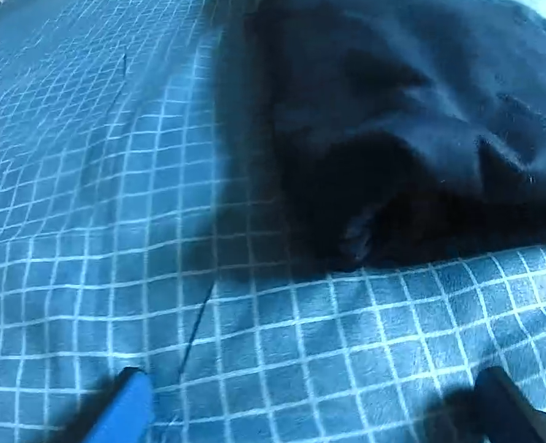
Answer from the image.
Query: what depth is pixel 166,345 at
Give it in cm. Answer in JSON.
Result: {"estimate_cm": 11.8}
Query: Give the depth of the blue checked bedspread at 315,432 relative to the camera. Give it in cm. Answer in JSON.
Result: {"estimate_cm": 9.7}
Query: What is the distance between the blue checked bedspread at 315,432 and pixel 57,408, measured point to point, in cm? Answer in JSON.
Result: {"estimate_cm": 8.6}
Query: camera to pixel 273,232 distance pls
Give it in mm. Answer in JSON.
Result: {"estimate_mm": 142}
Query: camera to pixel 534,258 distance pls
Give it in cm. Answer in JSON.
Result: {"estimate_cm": 12.8}
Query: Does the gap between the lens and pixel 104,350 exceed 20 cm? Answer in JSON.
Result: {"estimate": false}
